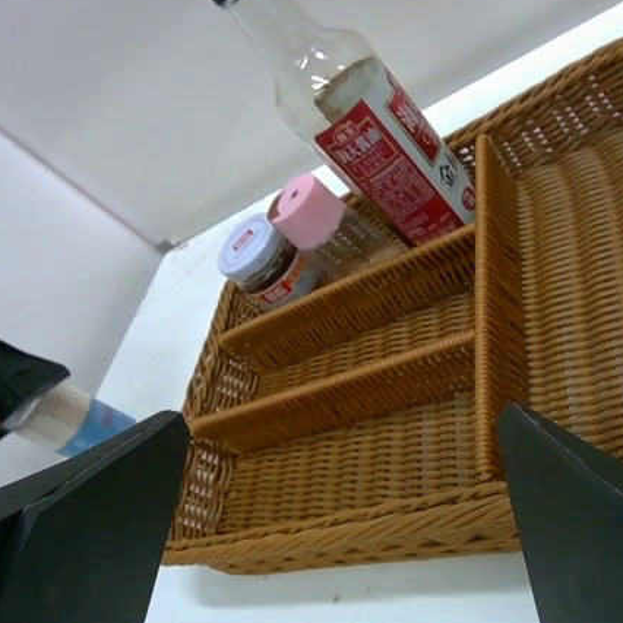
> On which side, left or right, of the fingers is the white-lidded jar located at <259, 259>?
Left, I think.
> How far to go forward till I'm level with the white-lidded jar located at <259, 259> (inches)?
Around 10.0 in forward.
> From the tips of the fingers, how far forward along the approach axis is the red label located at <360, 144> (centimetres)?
Roughly 21.4 cm.
